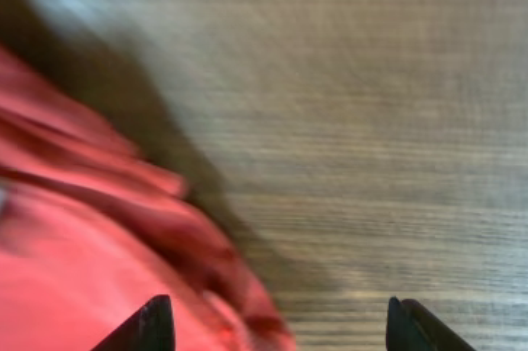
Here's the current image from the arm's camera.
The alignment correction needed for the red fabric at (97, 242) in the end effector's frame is 6.3 cm to the left and 2.1 cm down.
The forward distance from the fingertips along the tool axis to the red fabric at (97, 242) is 5.3 cm.
